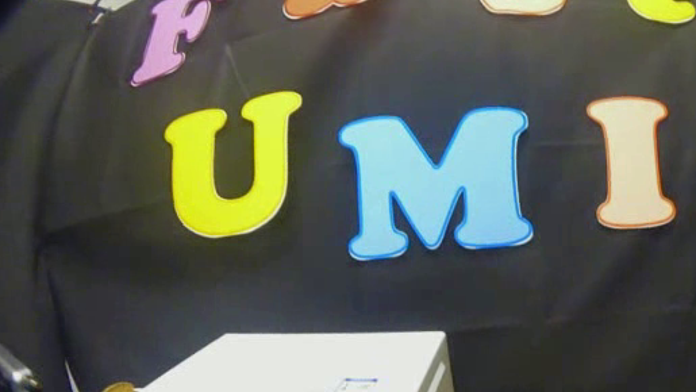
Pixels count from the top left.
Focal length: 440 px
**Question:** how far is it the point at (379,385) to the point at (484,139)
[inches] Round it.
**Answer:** 20

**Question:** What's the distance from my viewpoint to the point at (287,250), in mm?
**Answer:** 839

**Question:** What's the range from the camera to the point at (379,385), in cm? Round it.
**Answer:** 43

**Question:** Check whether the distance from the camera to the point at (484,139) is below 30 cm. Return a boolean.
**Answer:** False

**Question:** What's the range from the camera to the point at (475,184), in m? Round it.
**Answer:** 0.73

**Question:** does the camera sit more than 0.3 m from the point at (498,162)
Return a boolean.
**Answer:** True

